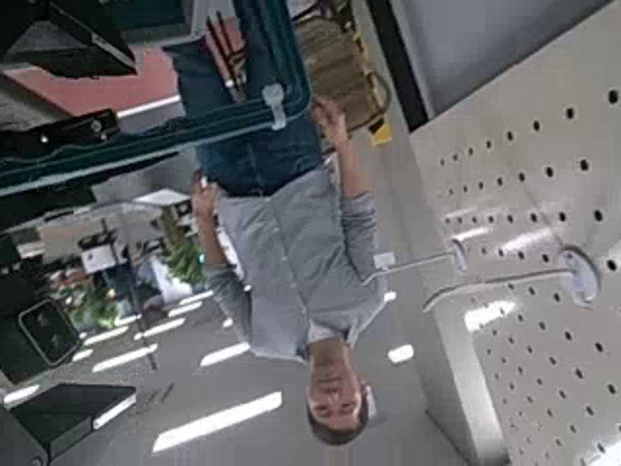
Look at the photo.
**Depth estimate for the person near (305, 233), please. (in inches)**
about 47.6 inches

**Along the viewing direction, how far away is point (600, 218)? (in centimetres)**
about 21.9 centimetres

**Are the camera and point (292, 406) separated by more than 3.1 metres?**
yes

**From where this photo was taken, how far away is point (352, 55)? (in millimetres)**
about 1807 millimetres

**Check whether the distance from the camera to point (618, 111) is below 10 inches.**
yes

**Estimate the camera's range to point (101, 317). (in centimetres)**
about 657.7 centimetres

